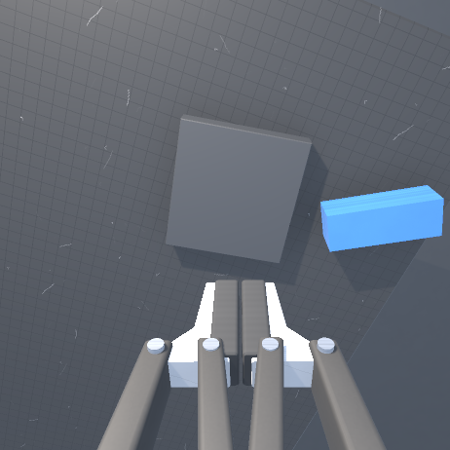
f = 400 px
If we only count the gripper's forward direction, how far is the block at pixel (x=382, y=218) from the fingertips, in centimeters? 20.4 cm
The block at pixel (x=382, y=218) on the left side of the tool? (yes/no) no
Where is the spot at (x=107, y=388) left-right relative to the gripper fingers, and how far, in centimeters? 16.1 cm left
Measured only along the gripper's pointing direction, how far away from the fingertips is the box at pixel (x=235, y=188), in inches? 8.6 in
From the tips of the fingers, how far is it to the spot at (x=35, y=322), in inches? 15.5 in
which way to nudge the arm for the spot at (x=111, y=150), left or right left
